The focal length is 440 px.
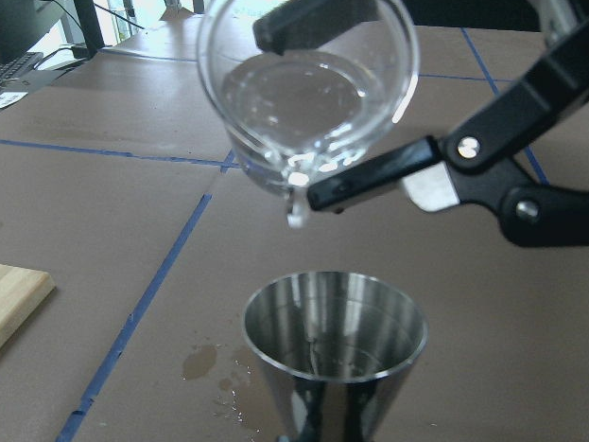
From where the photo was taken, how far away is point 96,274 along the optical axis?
1.339 feet

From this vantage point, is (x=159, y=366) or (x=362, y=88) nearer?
(x=362, y=88)

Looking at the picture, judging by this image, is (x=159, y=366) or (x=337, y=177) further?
(x=159, y=366)

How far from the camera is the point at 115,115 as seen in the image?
2.267 ft

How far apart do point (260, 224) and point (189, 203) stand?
0.303 ft

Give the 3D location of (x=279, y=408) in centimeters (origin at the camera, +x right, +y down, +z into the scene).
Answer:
(-0.6, 7.8, 18.3)

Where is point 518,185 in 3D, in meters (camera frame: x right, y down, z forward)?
(0.056, -0.009, 0.110)

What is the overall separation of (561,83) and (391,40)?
4.0 cm

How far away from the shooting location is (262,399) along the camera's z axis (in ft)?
1.01

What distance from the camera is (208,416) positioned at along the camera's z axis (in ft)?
0.98

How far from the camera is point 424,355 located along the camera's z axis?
340 millimetres

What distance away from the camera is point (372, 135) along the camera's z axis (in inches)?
4.10

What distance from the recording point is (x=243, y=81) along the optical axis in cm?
10.6

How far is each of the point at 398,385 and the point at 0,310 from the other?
325mm

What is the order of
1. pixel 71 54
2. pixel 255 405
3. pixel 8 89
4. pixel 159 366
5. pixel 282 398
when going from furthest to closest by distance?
pixel 71 54 > pixel 8 89 > pixel 159 366 > pixel 255 405 > pixel 282 398

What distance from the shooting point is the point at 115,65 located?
882mm

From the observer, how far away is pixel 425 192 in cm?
11.8

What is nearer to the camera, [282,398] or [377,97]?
[377,97]

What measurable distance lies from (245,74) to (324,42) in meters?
0.02

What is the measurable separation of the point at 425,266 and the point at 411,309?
23.3 cm

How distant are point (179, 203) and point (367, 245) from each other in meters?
0.22

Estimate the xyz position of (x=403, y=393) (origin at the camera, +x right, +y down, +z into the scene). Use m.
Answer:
(0.078, 0.123, 0.313)

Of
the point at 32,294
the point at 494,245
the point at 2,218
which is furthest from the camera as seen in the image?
the point at 2,218
